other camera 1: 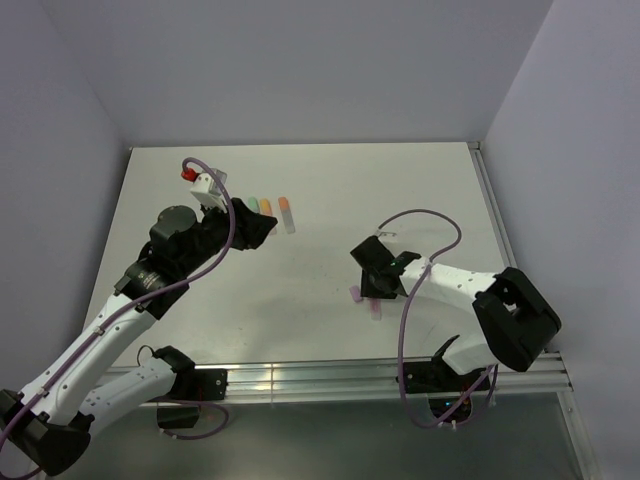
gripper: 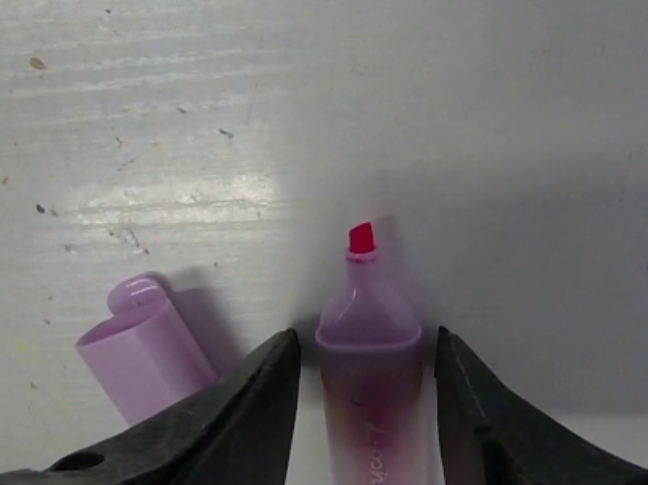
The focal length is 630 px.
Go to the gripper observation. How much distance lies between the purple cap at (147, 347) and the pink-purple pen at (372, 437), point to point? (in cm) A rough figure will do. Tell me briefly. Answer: ~5 cm
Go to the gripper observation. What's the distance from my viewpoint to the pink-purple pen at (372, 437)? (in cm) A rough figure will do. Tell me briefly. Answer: It's 15 cm away.
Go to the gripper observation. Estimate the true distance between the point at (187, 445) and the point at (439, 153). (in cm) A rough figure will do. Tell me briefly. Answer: Around 8 cm, point to point.
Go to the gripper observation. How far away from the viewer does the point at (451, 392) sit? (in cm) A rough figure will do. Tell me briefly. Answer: 11 cm from the camera.
